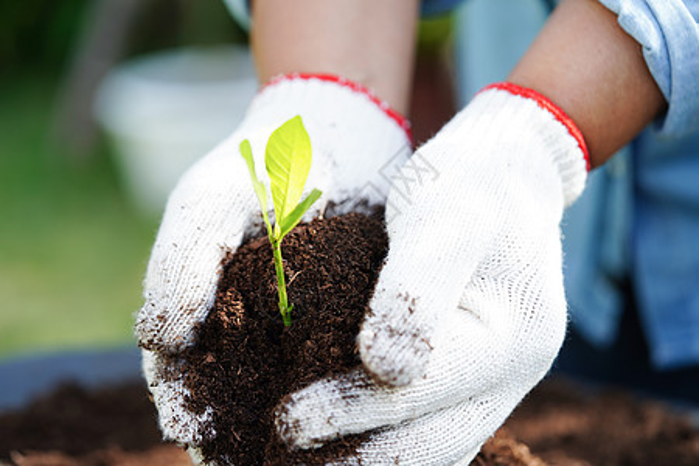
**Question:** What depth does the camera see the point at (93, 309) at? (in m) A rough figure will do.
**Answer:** About 1.45 m.

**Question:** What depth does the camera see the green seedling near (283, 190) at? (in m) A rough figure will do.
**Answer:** About 0.51 m.

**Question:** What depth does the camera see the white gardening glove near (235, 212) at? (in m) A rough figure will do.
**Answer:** About 0.56 m.

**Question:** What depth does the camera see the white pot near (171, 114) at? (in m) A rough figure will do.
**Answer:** About 1.67 m.

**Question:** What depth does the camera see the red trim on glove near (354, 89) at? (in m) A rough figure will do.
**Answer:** About 0.63 m.

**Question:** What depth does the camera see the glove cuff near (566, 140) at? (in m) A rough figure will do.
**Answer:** About 0.57 m.

